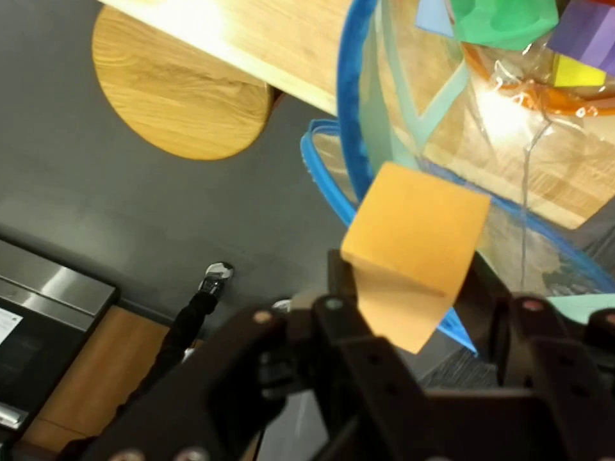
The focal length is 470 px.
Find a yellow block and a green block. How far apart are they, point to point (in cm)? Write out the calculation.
Yellow block: at (575, 74), depth ≈ 37.7 cm
Green block: at (496, 23), depth ≈ 34.6 cm
Difference across the image ≈ 8.0 cm
Depth difference = 37.7 - 34.6 = 3.1 cm
Total distance = √(difference across the image² + depth difference²) = √(8.0² + 3.1²) = 8.6 cm
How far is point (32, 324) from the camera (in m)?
2.107
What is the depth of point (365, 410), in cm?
8.2
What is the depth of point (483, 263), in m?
0.152
